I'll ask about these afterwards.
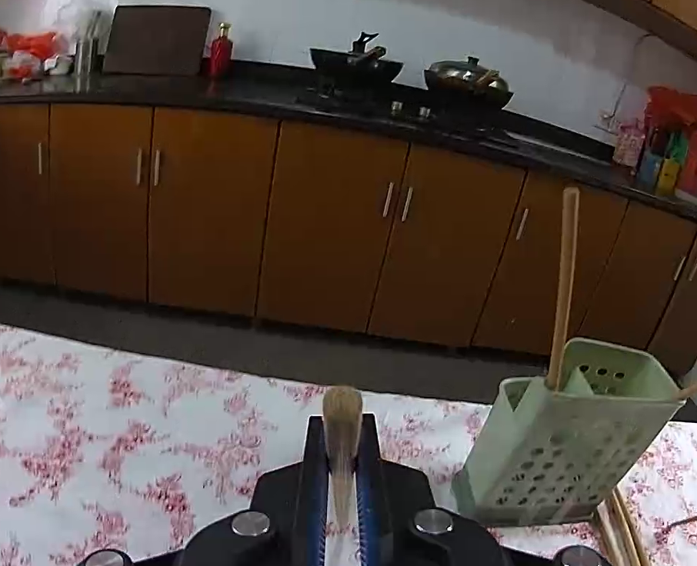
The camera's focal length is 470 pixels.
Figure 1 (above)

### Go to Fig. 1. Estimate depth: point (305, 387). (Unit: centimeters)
roughly 43 cm

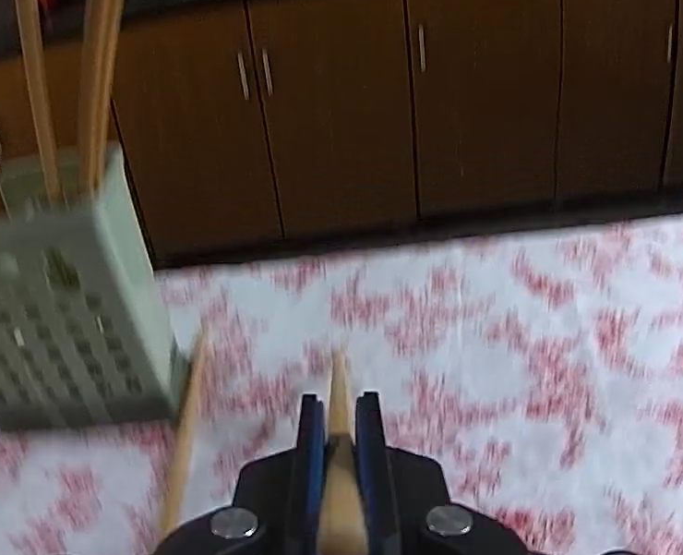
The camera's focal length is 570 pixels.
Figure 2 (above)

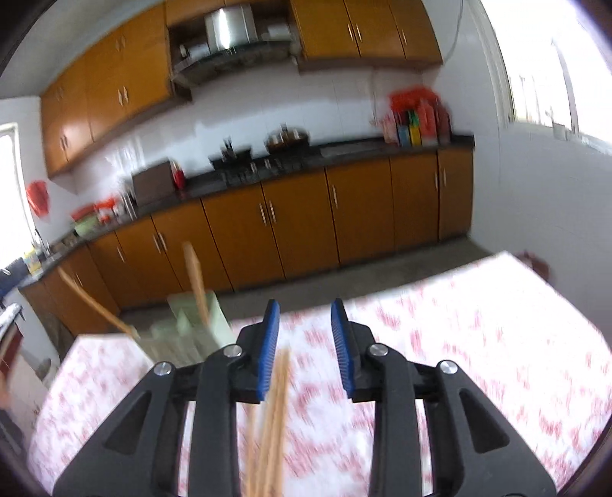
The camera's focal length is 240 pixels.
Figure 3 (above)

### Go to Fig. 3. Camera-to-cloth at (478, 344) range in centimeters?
roughly 27 cm

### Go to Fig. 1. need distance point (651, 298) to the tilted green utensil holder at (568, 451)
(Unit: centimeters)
roughly 165 cm

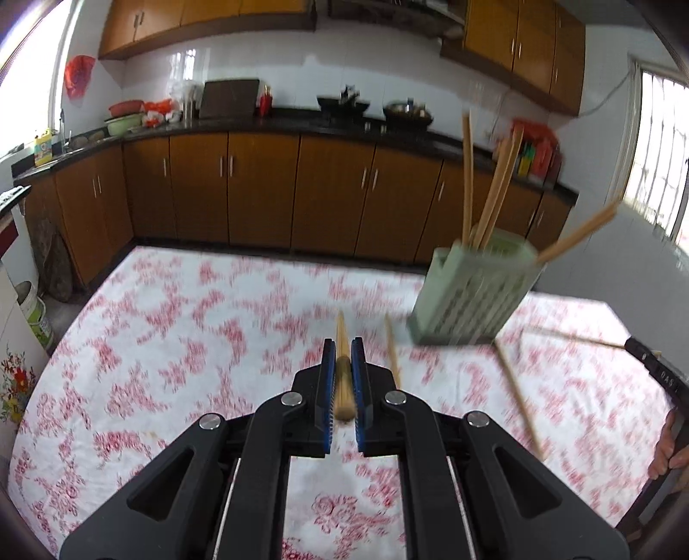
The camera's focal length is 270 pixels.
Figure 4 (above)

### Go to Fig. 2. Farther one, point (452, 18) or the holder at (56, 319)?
point (452, 18)

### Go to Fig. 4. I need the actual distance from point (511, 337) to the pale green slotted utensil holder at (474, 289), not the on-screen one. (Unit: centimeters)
roughly 17 cm

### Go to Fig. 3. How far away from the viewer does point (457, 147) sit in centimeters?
roughly 129 cm

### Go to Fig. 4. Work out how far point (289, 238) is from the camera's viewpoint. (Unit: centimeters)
roughly 150 cm

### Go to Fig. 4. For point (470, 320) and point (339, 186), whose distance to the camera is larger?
point (339, 186)

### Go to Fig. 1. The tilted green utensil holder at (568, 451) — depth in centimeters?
roughly 28 cm

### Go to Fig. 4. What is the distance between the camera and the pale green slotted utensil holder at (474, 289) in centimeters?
roughly 26 cm

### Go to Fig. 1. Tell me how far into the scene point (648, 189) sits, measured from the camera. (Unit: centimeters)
roughly 150 cm

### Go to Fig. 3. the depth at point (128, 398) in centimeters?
roughly 5 cm

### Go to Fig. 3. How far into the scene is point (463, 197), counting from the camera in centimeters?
roughly 145 cm

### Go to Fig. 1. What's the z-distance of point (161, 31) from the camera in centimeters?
roughly 157 cm

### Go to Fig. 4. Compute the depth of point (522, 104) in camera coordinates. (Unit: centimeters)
roughly 143 cm

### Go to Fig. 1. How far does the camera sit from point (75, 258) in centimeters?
roughly 144 cm

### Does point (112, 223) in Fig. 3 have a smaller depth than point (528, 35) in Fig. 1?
yes

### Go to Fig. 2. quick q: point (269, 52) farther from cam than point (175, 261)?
no

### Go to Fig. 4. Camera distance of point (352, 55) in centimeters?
roughly 131 cm

